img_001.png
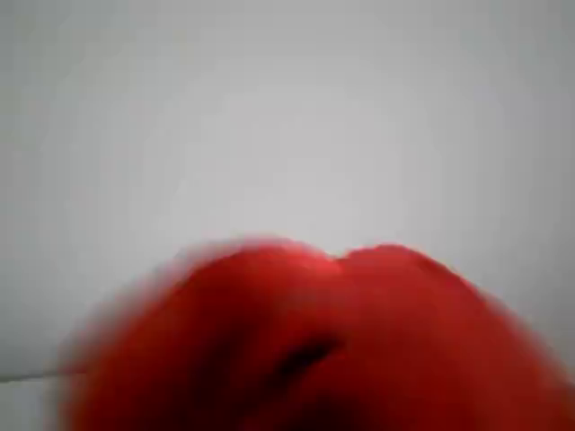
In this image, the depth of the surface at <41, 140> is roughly 35.8 centimetres.
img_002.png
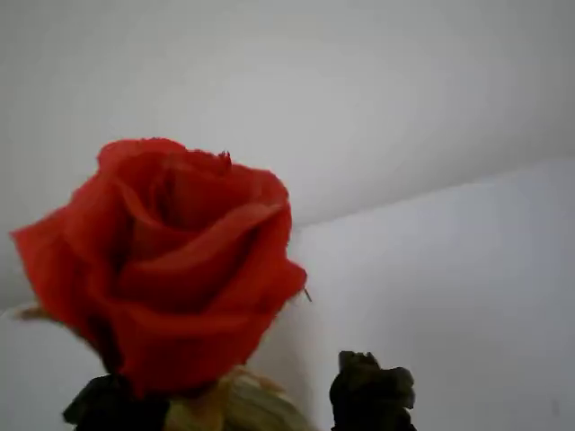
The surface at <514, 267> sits 31.6 centimetres from the camera.
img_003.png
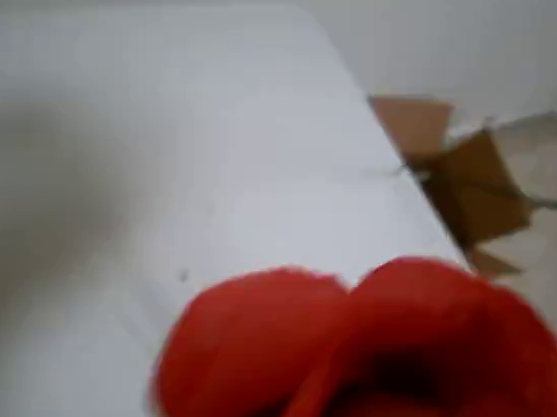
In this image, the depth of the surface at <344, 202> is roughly 41.4 centimetres.
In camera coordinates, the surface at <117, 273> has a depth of 28.8 centimetres.
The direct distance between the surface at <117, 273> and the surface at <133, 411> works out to 11.0 centimetres.
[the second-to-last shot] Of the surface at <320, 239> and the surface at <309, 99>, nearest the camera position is the surface at <309, 99>.
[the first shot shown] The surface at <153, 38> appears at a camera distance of 35.6 centimetres.
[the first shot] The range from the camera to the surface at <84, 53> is 34.6 centimetres.
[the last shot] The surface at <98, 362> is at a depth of 24.7 centimetres.
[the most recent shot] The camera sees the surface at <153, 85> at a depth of 42.1 centimetres.
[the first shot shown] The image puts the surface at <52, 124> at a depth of 35.7 centimetres.
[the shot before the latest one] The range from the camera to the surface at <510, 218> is 35.4 centimetres.
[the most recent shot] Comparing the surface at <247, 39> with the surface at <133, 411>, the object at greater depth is the surface at <247, 39>.
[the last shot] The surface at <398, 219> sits 42.5 centimetres from the camera.
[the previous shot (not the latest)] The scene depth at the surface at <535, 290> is 29.6 centimetres.
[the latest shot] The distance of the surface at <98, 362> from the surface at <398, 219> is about 34.3 centimetres.
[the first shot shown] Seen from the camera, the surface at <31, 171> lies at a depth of 36.3 centimetres.
